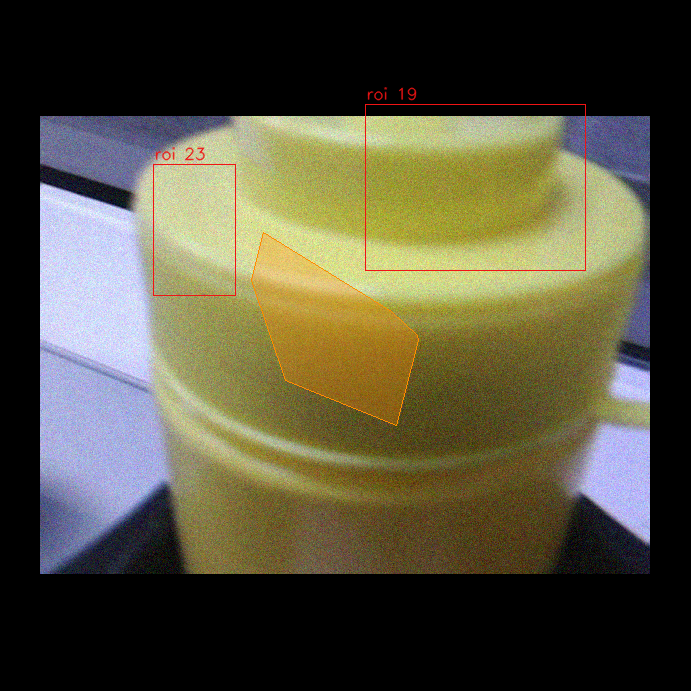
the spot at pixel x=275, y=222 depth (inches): 2.5
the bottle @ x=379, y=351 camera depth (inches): 2.2
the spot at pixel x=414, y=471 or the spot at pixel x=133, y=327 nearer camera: spot at pixel x=414, y=471
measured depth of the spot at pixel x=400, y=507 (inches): 2.5
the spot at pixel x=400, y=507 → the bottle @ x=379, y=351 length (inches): 0.7
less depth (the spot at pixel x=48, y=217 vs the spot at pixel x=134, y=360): spot at pixel x=134, y=360
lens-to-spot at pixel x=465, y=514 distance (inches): 2.7
